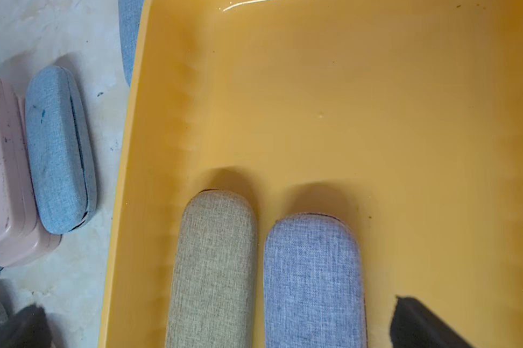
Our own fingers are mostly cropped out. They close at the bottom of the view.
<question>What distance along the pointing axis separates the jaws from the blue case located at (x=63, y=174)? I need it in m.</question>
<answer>0.219 meters</answer>
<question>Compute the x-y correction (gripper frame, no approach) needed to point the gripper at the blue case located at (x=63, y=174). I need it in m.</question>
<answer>Left 0.152 meters / down 0.104 meters</answer>
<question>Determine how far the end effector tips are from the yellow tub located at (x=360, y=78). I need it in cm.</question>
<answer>21.3 centimeters</answer>
